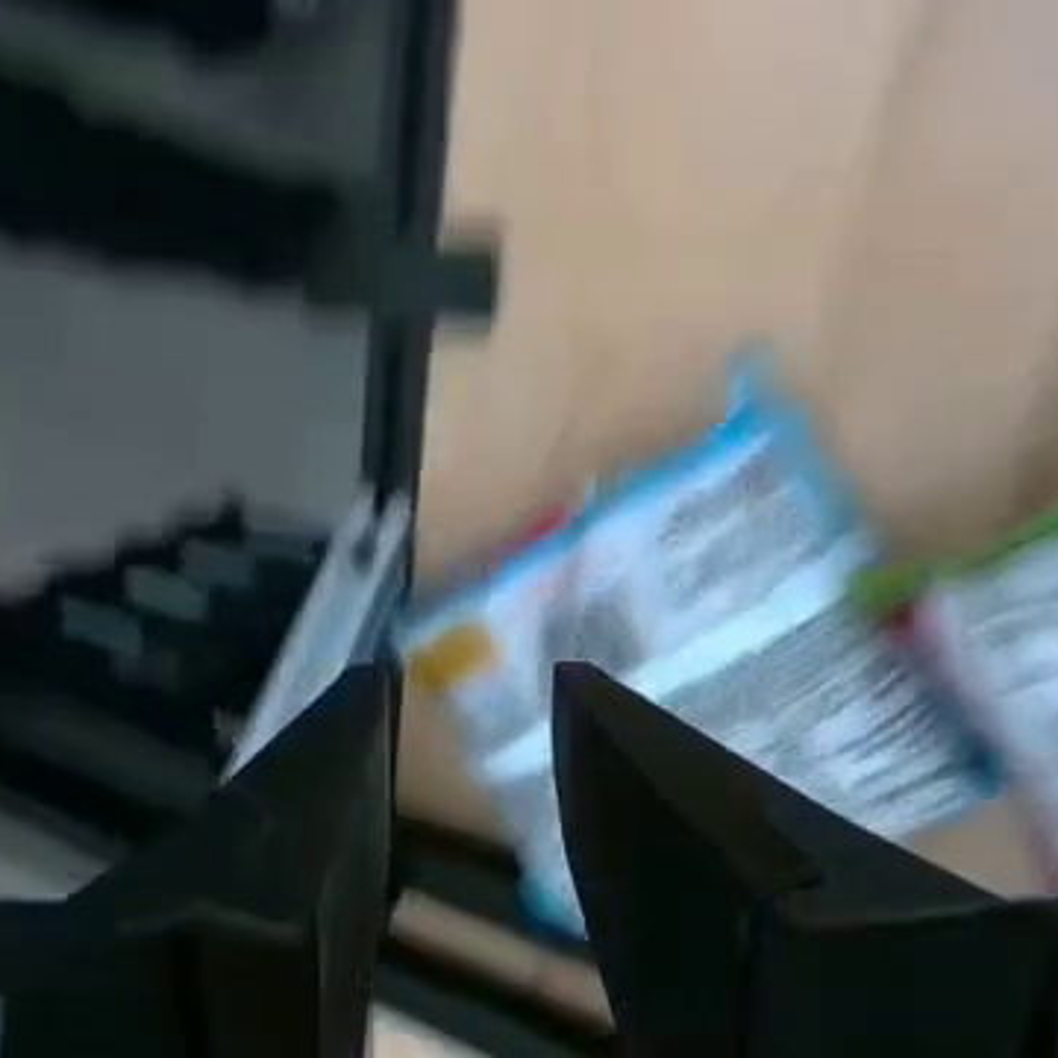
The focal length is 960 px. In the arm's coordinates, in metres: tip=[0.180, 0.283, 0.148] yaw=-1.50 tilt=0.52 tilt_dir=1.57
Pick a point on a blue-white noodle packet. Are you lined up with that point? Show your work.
Blue-white noodle packet: at (680, 589)
Going straight down, the gripper lands at: (715, 464)
Gap right in the image ~ -0.004 m
Gap up in the image ~ -0.029 m
Image right, in the arm's axes = (cos(yaw), sin(yaw)) = (cos(-1.50), sin(-1.50)) = (0.071, -0.997)
Image up, in the arm's axes = (-sin(yaw), cos(yaw)) = (0.997, 0.071)
Move = gap right * image right + gap up * image up = -0.004 * (0.071, -0.997) + (-0.029) * (0.997, 0.071) = (-0.029, 0.002) m
Target = tip + move = (0.180, 0.283) + (-0.029, 0.002) = (0.151, 0.285) m
Distance to move = sqrt((-0.029)**2 + 0.002**2) = 0.029 m
Lined up (within 0.02 m)? 0.029 >= 0.02, so no
